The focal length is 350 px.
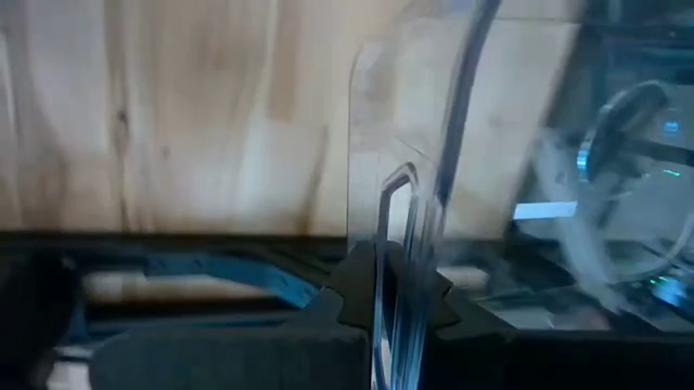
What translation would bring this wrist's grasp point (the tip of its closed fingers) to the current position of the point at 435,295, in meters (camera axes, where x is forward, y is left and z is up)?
(-0.040, -0.007, 0.000)

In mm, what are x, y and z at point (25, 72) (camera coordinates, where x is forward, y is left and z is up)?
(178, 166, 65)

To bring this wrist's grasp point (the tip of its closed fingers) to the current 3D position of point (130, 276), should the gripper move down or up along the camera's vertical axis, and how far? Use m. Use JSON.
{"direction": "down", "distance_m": 0.032}

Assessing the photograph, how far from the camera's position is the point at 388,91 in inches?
9.74

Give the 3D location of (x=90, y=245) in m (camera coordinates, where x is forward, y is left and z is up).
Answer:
(0.211, 0.157, -0.029)

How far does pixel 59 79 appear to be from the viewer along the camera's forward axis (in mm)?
184

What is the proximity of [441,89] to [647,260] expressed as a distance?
0.700 feet

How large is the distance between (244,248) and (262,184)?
45 mm

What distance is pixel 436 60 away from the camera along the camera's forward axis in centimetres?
24.8

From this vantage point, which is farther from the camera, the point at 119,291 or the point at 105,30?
the point at 119,291

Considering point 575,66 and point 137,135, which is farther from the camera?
point 575,66

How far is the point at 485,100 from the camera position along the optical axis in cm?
27.2

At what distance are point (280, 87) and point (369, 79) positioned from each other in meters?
0.061

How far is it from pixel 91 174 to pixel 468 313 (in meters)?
0.228

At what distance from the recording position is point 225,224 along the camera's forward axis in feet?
0.801

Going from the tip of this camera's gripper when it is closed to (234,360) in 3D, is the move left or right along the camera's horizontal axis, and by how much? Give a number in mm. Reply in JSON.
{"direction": "left", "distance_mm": 22}

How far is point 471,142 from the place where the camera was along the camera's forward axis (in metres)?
0.283

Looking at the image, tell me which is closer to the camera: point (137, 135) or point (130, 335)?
point (130, 335)

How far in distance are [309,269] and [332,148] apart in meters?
0.084

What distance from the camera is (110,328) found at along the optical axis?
22.0 centimetres

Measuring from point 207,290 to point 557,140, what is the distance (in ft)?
1.008

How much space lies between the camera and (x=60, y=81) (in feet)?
0.604

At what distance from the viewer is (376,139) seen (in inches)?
10.17

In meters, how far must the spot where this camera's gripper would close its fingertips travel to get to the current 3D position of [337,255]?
0.157

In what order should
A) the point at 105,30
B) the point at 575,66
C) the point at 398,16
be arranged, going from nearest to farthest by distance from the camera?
the point at 105,30
the point at 398,16
the point at 575,66

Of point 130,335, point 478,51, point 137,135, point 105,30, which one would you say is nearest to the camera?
point 130,335

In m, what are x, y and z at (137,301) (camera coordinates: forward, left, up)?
(0.234, 0.142, -0.070)
